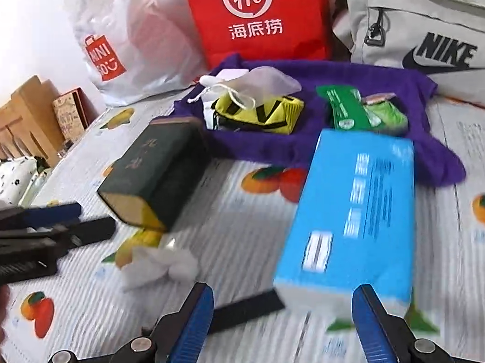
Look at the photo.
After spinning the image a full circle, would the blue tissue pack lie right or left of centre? Right.
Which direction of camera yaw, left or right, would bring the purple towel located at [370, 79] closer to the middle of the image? Right.
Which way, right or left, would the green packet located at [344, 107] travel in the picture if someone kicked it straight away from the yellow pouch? Right.
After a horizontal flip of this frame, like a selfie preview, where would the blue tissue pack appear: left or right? Left.
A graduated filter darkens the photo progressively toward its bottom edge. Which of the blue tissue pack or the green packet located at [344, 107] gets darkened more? The blue tissue pack.
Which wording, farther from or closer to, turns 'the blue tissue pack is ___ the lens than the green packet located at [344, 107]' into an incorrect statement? Farther from.
